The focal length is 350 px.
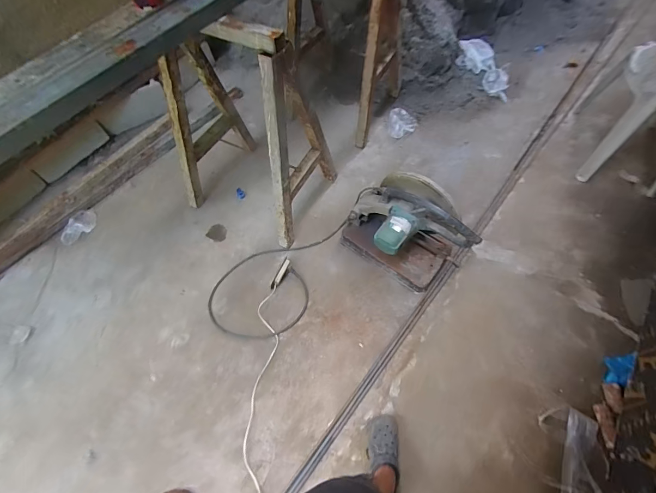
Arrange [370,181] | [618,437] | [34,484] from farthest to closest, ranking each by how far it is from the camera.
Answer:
[370,181] > [34,484] > [618,437]

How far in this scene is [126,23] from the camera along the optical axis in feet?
3.071

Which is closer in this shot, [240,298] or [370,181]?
[240,298]

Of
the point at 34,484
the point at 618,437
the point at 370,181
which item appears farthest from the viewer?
the point at 370,181

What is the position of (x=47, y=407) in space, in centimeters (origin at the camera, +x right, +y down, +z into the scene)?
(-107.7, 61.7, 134.5)

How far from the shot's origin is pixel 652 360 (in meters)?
1.182

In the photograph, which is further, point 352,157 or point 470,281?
point 352,157

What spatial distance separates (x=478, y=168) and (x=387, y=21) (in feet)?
2.667

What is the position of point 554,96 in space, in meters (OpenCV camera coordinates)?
(1.291, -0.851, 1.995)

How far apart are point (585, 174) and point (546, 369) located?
3.213 ft

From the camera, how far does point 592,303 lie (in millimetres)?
1404

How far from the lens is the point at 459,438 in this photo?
47.19 inches

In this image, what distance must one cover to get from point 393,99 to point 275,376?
5.273 ft

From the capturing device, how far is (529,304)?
1.420m

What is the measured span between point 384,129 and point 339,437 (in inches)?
59.28

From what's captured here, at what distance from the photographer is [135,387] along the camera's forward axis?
1.349m

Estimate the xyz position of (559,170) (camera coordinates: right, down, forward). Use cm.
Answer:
(113.4, -37.0, 172.0)

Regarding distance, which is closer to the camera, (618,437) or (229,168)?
(618,437)

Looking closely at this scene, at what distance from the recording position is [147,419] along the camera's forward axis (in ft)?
4.273

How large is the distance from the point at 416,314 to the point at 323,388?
472 millimetres

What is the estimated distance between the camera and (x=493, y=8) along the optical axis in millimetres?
2150

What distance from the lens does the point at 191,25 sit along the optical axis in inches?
41.04

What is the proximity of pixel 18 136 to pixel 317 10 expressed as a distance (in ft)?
4.885
